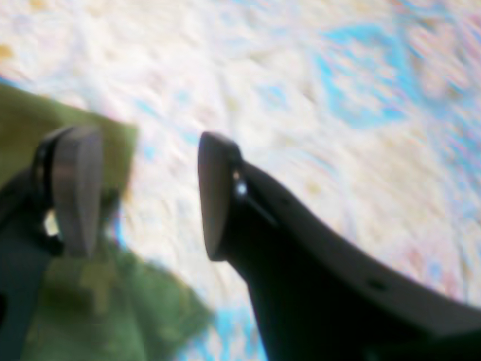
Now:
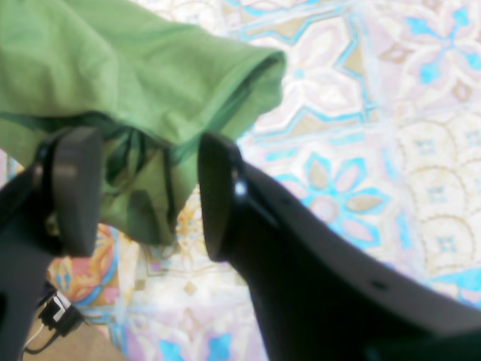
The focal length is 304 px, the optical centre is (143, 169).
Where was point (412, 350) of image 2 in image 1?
on the gripper
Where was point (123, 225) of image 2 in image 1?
out of view
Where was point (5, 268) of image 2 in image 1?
on the gripper
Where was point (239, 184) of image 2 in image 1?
on the gripper
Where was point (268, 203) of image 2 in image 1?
on the gripper
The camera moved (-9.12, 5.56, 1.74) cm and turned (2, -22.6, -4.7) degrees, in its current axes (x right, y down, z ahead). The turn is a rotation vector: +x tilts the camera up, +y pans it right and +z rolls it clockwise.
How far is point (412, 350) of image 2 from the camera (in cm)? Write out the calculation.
In image 1: it moves with the camera, so can't triangulate
Depth ≈ 4.1 cm
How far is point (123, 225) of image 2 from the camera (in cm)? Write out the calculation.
In image 1: out of view, so can't triangulate
Depth ≈ 20.9 cm
